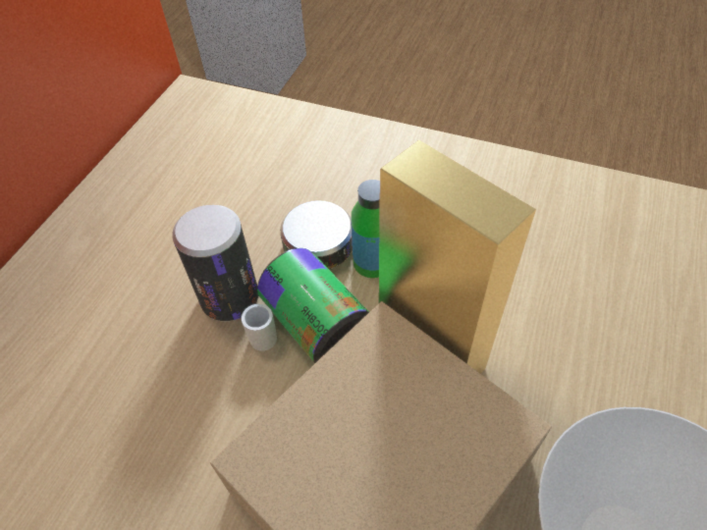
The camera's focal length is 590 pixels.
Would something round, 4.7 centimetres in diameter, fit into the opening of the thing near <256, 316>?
No.
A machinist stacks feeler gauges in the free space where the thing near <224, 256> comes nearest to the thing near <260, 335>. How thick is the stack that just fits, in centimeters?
2.0
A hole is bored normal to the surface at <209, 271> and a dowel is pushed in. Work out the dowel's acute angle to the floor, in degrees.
0
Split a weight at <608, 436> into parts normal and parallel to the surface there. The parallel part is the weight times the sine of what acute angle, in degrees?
62
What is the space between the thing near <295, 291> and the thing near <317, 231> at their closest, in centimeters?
0.7
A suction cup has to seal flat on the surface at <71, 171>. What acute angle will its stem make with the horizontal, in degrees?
0
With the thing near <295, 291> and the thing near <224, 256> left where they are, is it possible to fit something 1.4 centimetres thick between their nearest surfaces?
No.
